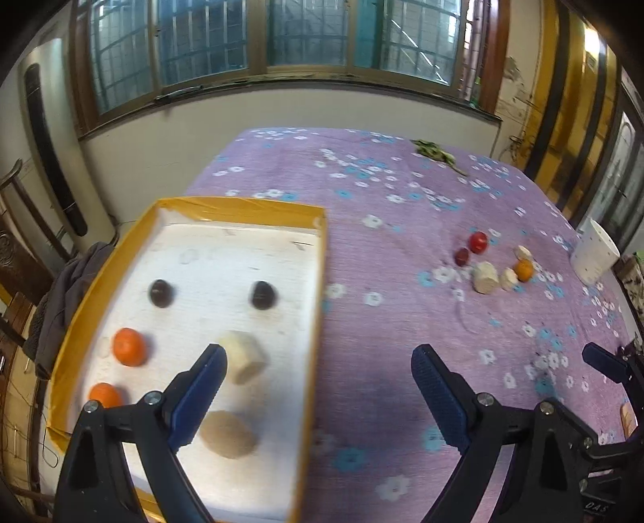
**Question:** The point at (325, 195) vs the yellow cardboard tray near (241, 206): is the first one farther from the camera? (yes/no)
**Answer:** Yes.

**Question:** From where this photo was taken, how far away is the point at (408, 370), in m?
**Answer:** The camera sees the point at (408, 370) at a depth of 0.194 metres.

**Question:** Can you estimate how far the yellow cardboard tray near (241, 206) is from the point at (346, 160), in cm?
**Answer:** The point at (346, 160) and the yellow cardboard tray near (241, 206) are 26.8 centimetres apart.

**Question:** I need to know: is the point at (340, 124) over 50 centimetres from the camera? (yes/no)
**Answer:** Yes.

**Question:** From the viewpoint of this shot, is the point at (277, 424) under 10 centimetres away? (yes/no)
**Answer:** No.

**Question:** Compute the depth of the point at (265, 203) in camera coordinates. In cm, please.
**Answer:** The distance between the lens and the point at (265, 203) is 27.7 centimetres.

